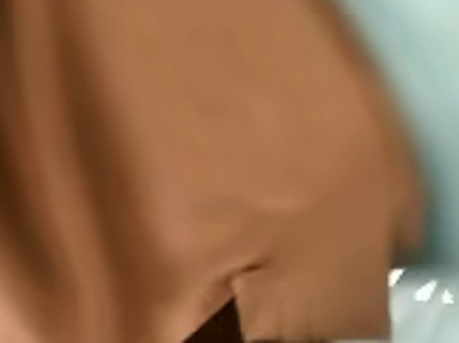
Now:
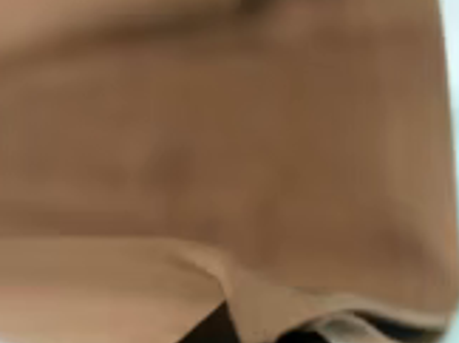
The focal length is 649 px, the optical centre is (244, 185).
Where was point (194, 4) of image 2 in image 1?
out of view
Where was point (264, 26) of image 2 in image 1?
out of view
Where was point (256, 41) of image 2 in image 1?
out of view
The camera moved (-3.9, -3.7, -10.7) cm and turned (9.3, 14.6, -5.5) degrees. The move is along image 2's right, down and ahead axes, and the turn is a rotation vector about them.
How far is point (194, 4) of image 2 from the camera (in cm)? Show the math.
Same point in image 1: out of view, so can't triangulate
Depth by eye: about 20.5 cm
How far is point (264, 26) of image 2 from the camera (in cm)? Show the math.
Same point in image 1: out of view, so can't triangulate
Depth by eye: about 19.9 cm
